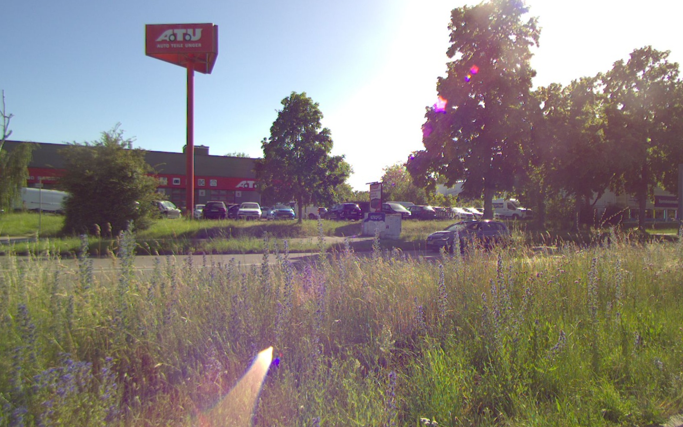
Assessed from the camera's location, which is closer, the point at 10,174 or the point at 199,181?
the point at 10,174

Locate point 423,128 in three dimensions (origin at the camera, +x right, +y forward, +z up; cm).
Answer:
(595, 3084, 592)

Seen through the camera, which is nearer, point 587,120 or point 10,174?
point 10,174

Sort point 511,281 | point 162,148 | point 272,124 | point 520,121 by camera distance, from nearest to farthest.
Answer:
point 511,281 → point 520,121 → point 272,124 → point 162,148

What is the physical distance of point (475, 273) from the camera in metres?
5.06

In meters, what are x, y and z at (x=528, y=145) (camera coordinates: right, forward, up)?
(13.13, 29.22, 4.58)

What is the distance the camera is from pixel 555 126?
1284 inches

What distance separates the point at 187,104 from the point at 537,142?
83.7 feet

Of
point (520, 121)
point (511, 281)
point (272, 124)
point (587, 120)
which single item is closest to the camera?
point (511, 281)

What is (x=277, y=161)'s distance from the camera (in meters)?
32.0

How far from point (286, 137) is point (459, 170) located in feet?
40.0

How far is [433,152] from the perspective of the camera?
97.6 ft

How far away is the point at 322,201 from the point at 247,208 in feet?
19.4

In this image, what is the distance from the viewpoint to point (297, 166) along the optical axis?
28.3 meters

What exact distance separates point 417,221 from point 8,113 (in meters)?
29.8

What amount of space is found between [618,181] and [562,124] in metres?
18.4

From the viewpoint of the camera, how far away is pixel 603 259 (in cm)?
634

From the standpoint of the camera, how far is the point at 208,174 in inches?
2141

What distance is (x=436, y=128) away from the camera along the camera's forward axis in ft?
93.3

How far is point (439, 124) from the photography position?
2738 centimetres

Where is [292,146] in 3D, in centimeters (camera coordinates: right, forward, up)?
(-328, 2926, 435)

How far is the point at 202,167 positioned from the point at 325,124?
96.2 feet

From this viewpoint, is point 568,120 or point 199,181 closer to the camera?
point 568,120
